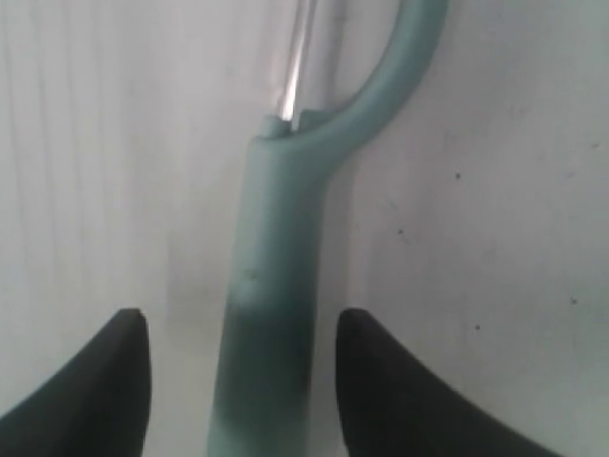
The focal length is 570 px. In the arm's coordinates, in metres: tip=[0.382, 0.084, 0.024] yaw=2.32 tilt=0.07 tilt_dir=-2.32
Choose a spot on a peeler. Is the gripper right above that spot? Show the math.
Peeler: at (269, 286)
Spot straight below the gripper: (245, 362)
Error right in the picture ≈ 0.004 m
Error up in the picture ≈ 0.016 m
Picture right, in the arm's axes = (cos(yaw), sin(yaw)) = (cos(2.32), sin(2.32)) = (-0.681, 0.732)
Picture up, in the arm's axes = (-sin(yaw), cos(yaw)) = (-0.732, -0.681)
Move = error right · picture right + error up · picture up = 0.004 · (-0.681, 0.732) + 0.016 · (-0.732, -0.681) = (-0.014, -0.008) m
New position = tip + move = (0.382, 0.084) + (-0.014, -0.008) = (0.368, 0.076) m
Length of the move = √((-0.014)² + (-0.008)²) = 0.016 m
Lined up (within 0.02 m)? 0.016 < 0.02, so yes
